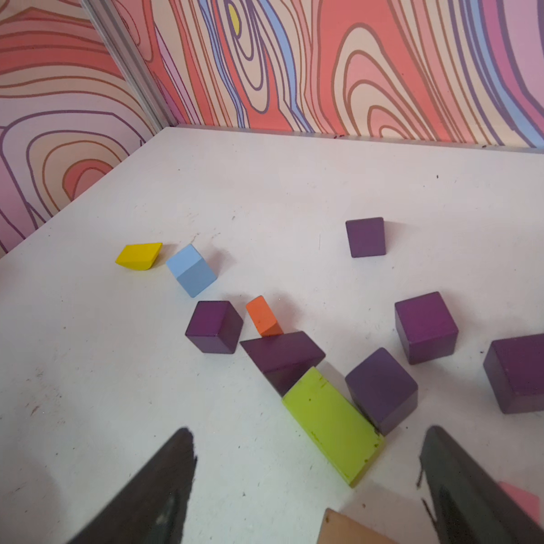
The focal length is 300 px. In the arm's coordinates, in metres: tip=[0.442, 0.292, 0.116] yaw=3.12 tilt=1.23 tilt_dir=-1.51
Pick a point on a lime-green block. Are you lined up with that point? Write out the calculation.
Lime-green block: pixel (347, 439)
Spot straight below the gripper: (351, 505)
Offset right in the picture ≈ 0.001 m
Offset up in the picture ≈ 0.027 m
Picture right, in the arm's axes = (cos(yaw), sin(yaw)) = (cos(3.12), sin(3.12)) = (-1.000, 0.022)
Picture up, in the arm's axes = (-sin(yaw), cos(yaw)) = (-0.022, -1.000)
Move = offset right · picture right + offset up · picture up = 0.001 · (-1.000, 0.022) + 0.027 · (-0.022, -1.000) = (-0.002, -0.027) m
Target = tip + move = (0.442, 0.292) + (-0.002, -0.027) = (0.440, 0.265) m
Length of the move = √((-0.002)² + (-0.027)²) = 0.027 m
Lined up (within 0.02 m)? 0.027 ≥ 0.02, so no
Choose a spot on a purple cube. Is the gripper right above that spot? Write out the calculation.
Purple cube: pixel (383, 388)
Spot straight below the gripper: (351, 505)
Offset right in the picture ≈ 0.026 m
Offset up in the picture ≈ 0.046 m
Picture right, in the arm's axes = (cos(yaw), sin(yaw)) = (cos(3.12), sin(3.12)) = (-1.000, 0.022)
Picture up, in the arm's axes = (-sin(yaw), cos(yaw)) = (-0.022, -1.000)
Move = offset right · picture right + offset up · picture up = 0.026 · (-1.000, 0.022) + 0.046 · (-0.022, -1.000) = (-0.027, -0.045) m
Target = tip + move = (0.442, 0.292) + (-0.027, -0.045) = (0.415, 0.247) m
Length of the move = √((-0.027)² + (-0.045)²) = 0.052 m
Lined up (within 0.02 m)? 0.052 ≥ 0.02, so no
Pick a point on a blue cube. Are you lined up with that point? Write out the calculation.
Blue cube: pixel (187, 265)
Spot straight below the gripper: (351, 505)
Offset right in the picture ≈ -0.135 m
Offset up in the picture ≈ 0.170 m
Picture right, in the arm's axes = (cos(yaw), sin(yaw)) = (cos(3.12), sin(3.12)) = (-1.000, 0.022)
Picture up, in the arm's axes = (-sin(yaw), cos(yaw)) = (-0.022, -1.000)
Move = offset right · picture right + offset up · picture up = -0.135 · (-1.000, 0.022) + 0.170 · (-0.022, -1.000) = (0.131, -0.173) m
Target = tip + move = (0.442, 0.292) + (0.131, -0.173) = (0.573, 0.119) m
Length of the move = √(0.131² + (-0.173)²) = 0.217 m
Lined up (within 0.02 m)? 0.217 ≥ 0.02, so no
